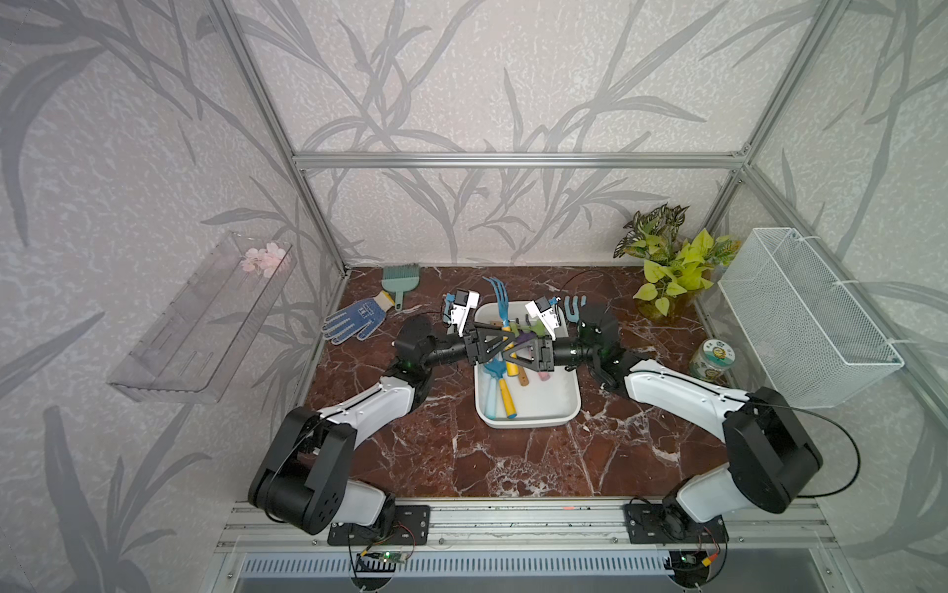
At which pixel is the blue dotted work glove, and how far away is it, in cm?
(367, 315), 109.9 cm
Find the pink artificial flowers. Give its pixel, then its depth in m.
(271, 260), 0.769 m
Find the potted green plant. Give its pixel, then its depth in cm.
(677, 267), 90.2 cm
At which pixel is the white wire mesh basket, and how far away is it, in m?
(810, 360), 0.944 m
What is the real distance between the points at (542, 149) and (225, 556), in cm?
114.9
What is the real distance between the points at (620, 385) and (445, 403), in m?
0.472
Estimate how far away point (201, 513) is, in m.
0.694
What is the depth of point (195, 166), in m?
0.684
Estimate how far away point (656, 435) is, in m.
0.875
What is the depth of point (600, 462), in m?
0.836
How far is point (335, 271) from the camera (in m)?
1.240
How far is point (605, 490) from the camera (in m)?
0.795
